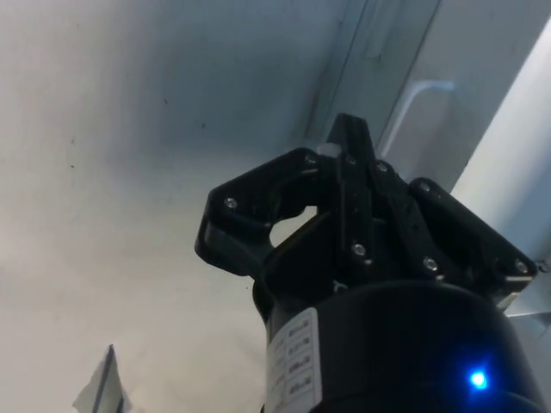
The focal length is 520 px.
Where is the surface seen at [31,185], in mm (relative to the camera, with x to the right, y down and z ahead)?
(-202, -25, 434)

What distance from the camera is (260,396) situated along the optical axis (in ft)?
3.571

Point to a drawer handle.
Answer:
[416,87]

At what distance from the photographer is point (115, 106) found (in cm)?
43.6

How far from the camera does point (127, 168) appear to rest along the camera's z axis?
1.594 feet

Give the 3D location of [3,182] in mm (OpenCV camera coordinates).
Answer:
(-216, -26, 416)

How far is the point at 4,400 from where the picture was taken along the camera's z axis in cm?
58.2

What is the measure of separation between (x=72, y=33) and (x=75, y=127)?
78mm

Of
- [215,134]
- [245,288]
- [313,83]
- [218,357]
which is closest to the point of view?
[215,134]

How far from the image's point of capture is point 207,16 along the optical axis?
438mm

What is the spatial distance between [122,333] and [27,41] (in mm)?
386

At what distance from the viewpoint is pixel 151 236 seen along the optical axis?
56.5cm

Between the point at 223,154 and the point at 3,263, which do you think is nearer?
the point at 3,263

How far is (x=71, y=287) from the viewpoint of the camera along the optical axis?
53.8 cm

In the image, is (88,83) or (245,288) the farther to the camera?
(245,288)

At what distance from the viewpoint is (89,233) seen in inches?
19.99

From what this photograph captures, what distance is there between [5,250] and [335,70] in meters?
0.371

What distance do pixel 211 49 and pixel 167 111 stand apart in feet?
0.221
